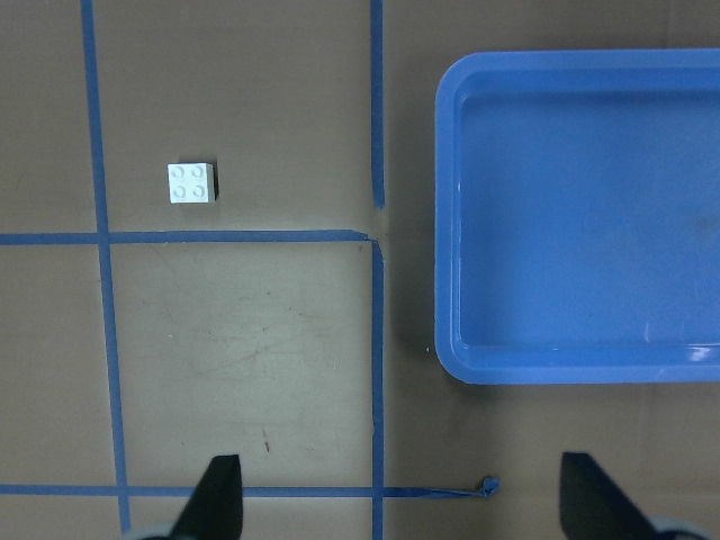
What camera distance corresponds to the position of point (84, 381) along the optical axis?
47.5 cm

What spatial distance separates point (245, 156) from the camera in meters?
0.45

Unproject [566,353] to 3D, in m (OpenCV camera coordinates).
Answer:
(0.177, 0.071, 0.454)

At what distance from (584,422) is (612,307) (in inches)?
4.23

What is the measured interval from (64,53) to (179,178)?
0.15m

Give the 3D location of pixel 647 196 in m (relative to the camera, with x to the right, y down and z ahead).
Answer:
(0.241, -0.064, 0.441)

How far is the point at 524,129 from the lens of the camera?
0.44 m

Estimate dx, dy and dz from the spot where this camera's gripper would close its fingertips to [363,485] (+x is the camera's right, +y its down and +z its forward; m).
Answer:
(-0.011, 0.140, 0.323)

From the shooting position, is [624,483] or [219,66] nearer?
[219,66]

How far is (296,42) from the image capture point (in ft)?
1.42

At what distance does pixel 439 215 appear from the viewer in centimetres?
41.7

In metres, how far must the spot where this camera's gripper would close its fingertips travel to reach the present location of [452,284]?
0.28

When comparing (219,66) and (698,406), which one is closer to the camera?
(219,66)

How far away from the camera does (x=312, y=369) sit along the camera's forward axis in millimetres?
470

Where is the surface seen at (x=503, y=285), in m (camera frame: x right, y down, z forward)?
(0.122, 0.011, 0.454)

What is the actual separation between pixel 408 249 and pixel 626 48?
0.794 feet

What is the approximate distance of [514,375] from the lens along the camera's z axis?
17.08 inches

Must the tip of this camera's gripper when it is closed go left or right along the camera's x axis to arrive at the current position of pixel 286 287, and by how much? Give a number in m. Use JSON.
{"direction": "left", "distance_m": 0.080}

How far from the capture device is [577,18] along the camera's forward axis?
425 millimetres

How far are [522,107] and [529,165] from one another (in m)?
0.05

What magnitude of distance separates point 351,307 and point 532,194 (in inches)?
7.22

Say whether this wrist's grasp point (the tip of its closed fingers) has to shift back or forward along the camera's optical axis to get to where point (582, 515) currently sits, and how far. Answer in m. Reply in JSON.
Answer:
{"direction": "back", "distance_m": 0.030}

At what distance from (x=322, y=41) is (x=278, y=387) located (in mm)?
302

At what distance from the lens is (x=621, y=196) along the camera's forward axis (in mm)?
442

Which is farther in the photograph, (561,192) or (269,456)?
(269,456)
